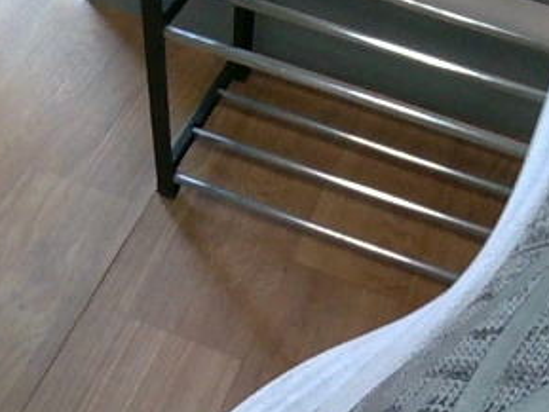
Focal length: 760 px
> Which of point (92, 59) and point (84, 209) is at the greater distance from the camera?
Point (92, 59)
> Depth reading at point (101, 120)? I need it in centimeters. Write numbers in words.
Seventy-eight centimetres
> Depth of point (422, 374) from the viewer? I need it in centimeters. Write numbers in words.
Nine centimetres
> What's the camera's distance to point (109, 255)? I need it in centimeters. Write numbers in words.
Sixty-seven centimetres
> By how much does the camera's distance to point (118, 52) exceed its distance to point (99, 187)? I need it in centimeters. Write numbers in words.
Thirteen centimetres
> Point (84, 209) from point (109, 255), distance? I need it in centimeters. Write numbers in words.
Six centimetres
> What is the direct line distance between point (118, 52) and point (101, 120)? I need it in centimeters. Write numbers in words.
Eleven centimetres
